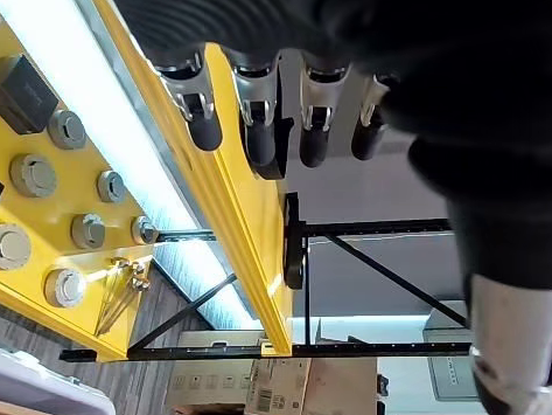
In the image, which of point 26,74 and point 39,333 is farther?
point 39,333

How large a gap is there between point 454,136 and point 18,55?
36.20 inches

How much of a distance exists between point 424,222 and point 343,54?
3.832 ft

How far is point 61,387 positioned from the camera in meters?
0.423

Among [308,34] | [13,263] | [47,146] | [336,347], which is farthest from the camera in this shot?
[336,347]

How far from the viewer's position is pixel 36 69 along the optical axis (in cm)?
80.1

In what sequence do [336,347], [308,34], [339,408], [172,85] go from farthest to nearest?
1. [339,408]
2. [336,347]
3. [172,85]
4. [308,34]

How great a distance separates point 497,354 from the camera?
11.3 centimetres

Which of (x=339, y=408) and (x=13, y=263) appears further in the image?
(x=339, y=408)

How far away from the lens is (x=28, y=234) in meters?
0.766

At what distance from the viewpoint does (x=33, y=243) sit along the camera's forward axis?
30.60 inches

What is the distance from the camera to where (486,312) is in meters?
0.103

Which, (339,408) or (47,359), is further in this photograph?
(339,408)

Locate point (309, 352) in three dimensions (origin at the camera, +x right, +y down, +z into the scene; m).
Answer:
(0.099, 0.422, 1.000)

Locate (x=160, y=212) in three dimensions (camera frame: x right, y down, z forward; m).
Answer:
(-0.480, 0.025, 1.532)

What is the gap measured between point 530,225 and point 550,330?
3.8 cm

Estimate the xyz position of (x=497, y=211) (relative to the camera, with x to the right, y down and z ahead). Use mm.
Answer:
(53, 1, 86)

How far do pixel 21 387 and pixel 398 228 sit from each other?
1.030m

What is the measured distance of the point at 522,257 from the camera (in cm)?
8.2

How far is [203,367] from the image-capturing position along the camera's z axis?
165.7 centimetres

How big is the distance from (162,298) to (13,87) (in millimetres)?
1127

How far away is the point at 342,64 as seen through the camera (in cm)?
15.5

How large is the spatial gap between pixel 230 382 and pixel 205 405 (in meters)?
0.146
